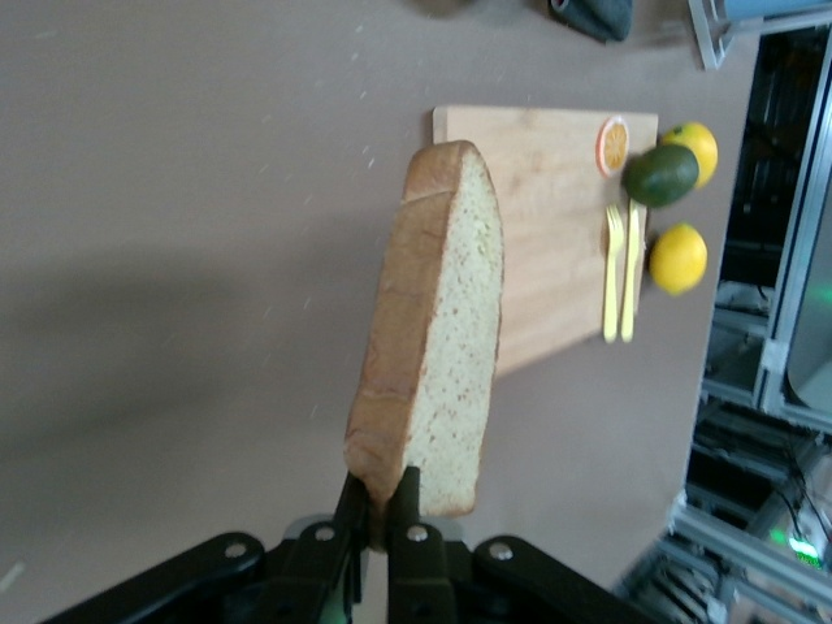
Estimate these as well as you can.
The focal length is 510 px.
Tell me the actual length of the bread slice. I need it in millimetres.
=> 103
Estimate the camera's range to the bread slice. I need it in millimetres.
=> 145
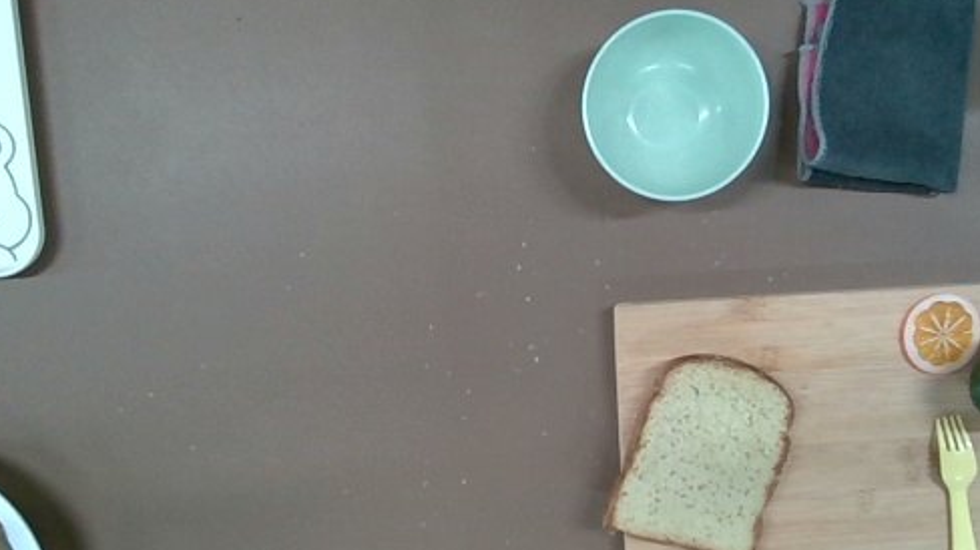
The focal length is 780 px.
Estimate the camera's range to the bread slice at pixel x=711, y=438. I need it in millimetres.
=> 553
